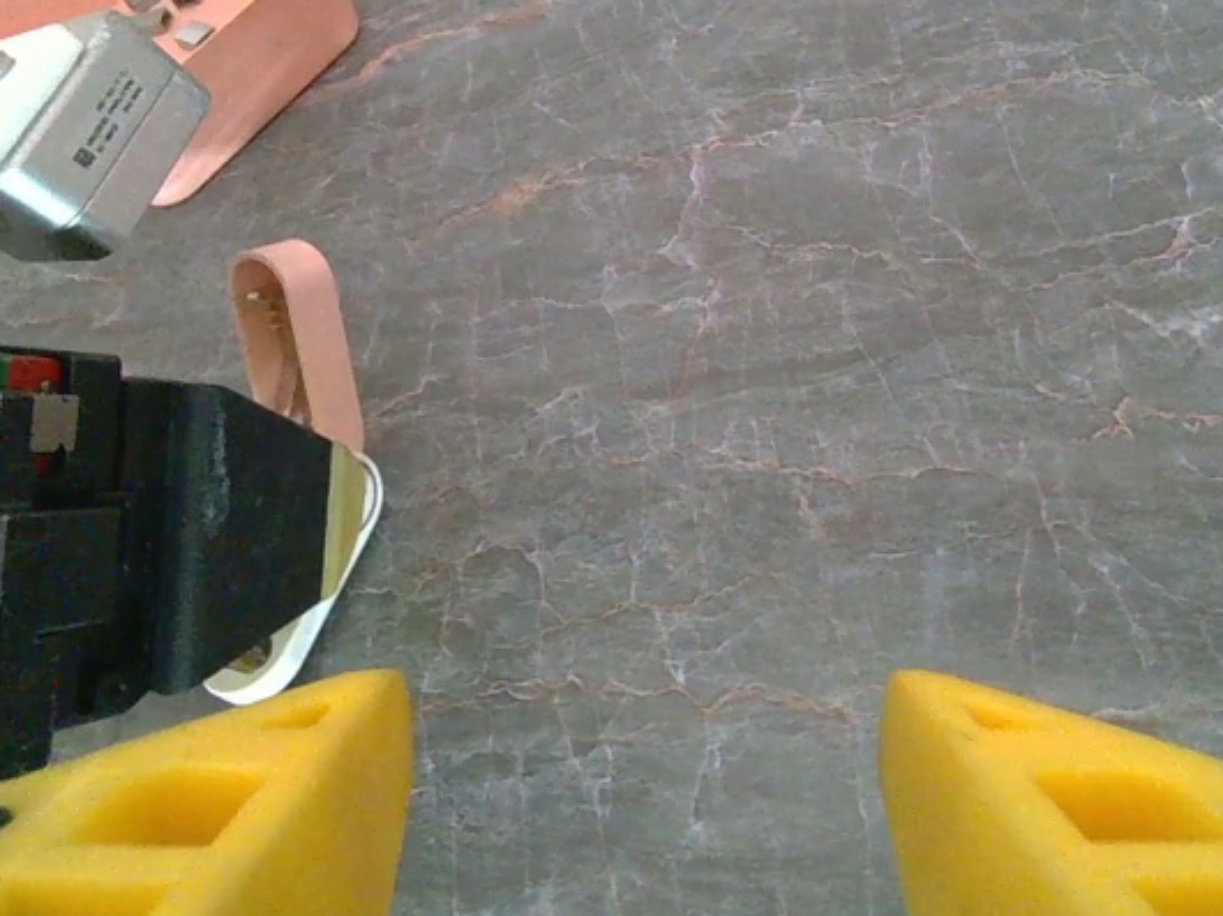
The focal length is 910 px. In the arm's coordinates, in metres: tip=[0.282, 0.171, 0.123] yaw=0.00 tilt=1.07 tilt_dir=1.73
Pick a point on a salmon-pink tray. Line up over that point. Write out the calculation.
Salmon-pink tray: at (266, 49)
Where the gripper would land: (799, 843)
Gap right in the picture ~ -0.171 m
Gap up in the picture ~ 0.273 m
Picture right, in the arm's axes = (cos(yaw), sin(yaw)) = (cos(0.00), sin(0.00)) = (1.000, 0.000)
Picture up, in the arm's axes = (-sin(yaw), cos(yaw)) = (0.000, 1.000)
Move = gap right * picture right + gap up * picture up = -0.171 * (1.000, 0.000) + 0.273 * (0.000, 1.000) = (-0.171, 0.273) m
Target = tip + move = (0.282, 0.171) + (-0.171, 0.273) = (0.111, 0.444) m
Distance to move = sqrt((-0.171)**2 + 0.273**2) = 0.322 m
Lined up to begin with (within 0.02 m)? 0.322 >= 0.02, so no
